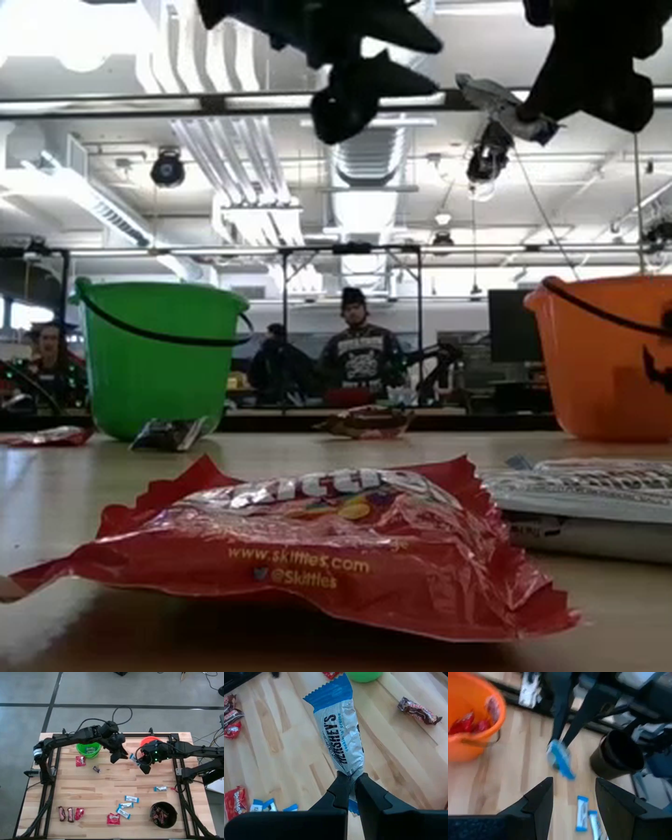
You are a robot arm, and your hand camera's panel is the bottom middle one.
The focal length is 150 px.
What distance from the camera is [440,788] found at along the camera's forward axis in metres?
0.287

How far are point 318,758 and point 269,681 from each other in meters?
0.344

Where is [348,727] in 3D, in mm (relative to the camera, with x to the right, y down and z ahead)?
(7, -17, 88)

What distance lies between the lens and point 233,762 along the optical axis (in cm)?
44.4

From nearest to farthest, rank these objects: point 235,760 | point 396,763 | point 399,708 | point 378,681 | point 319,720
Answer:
point 319,720 < point 396,763 < point 399,708 < point 378,681 < point 235,760

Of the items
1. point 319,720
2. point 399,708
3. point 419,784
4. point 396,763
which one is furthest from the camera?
point 399,708

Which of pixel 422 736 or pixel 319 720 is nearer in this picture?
pixel 319 720

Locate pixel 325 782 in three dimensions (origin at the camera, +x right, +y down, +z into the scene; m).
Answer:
(-0.023, 0.062, 0.353)

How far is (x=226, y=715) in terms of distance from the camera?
0.508 m

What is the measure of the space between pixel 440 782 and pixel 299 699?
42.0 cm

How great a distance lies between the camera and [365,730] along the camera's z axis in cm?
36.9

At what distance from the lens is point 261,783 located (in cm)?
39.8

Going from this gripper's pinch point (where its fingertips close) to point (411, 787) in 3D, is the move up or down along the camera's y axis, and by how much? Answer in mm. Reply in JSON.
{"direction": "down", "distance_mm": 46}

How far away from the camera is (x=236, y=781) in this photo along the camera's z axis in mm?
421

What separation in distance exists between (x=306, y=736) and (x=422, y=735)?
0.283 meters

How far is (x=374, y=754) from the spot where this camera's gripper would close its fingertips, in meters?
0.247

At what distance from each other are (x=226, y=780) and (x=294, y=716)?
0.849ft

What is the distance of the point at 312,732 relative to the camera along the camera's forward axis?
40.8cm

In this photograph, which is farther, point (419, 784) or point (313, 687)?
point (313, 687)

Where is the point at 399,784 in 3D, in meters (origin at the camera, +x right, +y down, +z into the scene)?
(0.131, 0.059, 0.310)

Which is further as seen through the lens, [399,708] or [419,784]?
[399,708]

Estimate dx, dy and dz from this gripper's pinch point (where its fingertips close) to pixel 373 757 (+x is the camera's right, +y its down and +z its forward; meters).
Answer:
(0.070, -0.014, 0.234)

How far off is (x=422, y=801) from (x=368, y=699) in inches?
10.76

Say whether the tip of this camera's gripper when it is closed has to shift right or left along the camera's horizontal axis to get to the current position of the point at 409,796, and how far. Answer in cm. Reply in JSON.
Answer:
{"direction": "right", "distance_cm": 13.3}

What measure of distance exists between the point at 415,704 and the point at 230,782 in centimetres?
51.2

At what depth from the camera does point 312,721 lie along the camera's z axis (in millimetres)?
418

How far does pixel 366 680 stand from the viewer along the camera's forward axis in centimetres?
39.4
